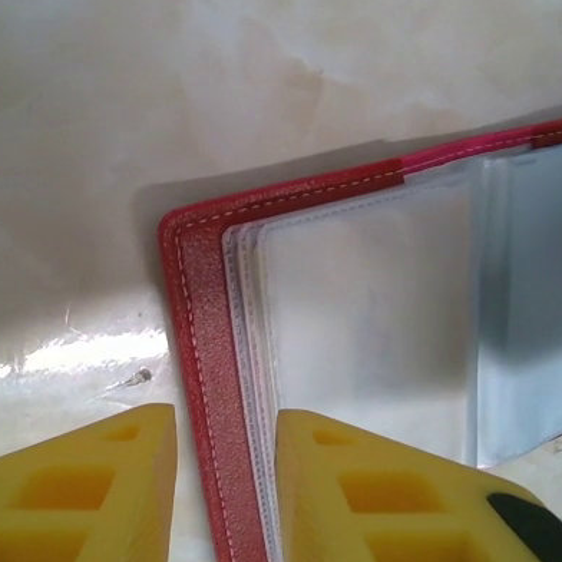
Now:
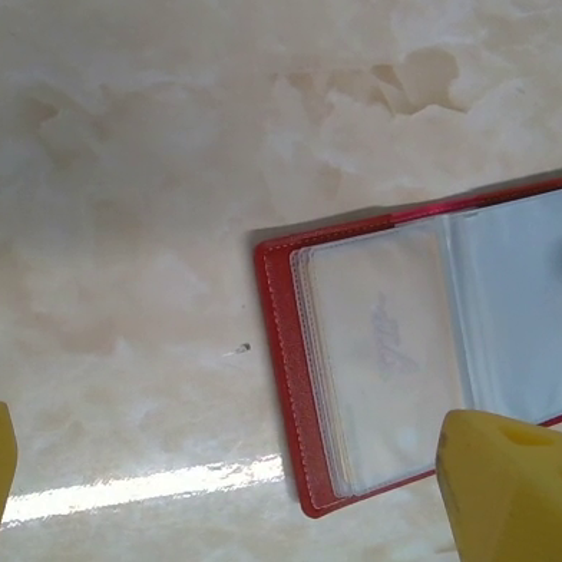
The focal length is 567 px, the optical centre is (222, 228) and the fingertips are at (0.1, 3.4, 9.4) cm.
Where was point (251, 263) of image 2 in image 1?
[155, 247]
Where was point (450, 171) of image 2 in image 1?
[499, 84]
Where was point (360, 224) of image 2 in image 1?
[348, 176]
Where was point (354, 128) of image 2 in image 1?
out of view
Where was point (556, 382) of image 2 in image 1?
out of view
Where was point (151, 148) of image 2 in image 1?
out of view
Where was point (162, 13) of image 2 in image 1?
out of view
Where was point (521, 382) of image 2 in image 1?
[541, 393]
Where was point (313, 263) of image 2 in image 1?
[263, 249]
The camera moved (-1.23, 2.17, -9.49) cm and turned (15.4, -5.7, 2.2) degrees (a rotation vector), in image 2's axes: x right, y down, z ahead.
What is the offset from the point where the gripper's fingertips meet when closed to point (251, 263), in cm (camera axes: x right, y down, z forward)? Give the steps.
In image 1: (155, 247)
Lens distortion: small
Corrected for the turn = (155, 247) rotated by (-15.4, 5.7, -2.2) degrees = (214, 406)
Shift in y = 406 - 263 = 143 px
Pixels from centre = 406 - 228 = 178 px
Depth = (focal length · move down - pixels from centre · move ahead) / shift = (567 · 2.17 - 178 · (-9.49)) / 143 = (1230.39 - (-1689.22)) / 143 = 2919.61 / 143 = 20.4 cm
Right of the camera = (x - centre x) · depth / focal length = (251 - 222) · 20.4 / 567 = 1.0 cm
Down from the camera = (y - centre y) · depth / focal length = (263 - 228) · 20.4 / 567 = 1.3 cm
Offset = (right, down, depth) - fingertips = (1.0, 1.3, 20.4) - (0.1, 3.4, 9.4) = (0.9, -2.1, 11.0) cm
Between the fingers? no
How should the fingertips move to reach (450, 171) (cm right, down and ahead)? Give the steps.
In image 1: (499, 84)
Lens distortion: small
Corrected for the turn = (499, 84) rotated by (-15.4, 5.7, -2.2) degrees = (559, 224)
Shift in x = 559 - 450 = 109 px
Pixels from centre = 559 - 222 = 337 px
Depth = (focal length · move right - pixels from centre · move ahead) / shift = (567 · (-1.23) - 337 · (-9.49)) / 109 = (-697.41 - (-3198.13)) / 109 = 2500.72 / 109 = 22.9 cm
Right of the camera = (x - centre x) · depth / focal length = (450 - 222) · 22.9 / 567 = 9.2 cm
Down from the camera = (y - centre y) · depth / focal length = (171 - 228) · 22.9 / 567 = -2.3 cm
Offset = (right, down, depth) - fingertips = (9.2, -2.3, 22.9) - (0.1, 3.4, 9.4) = (9.1, -5.7, 13.5) cm
Between the fingers? no
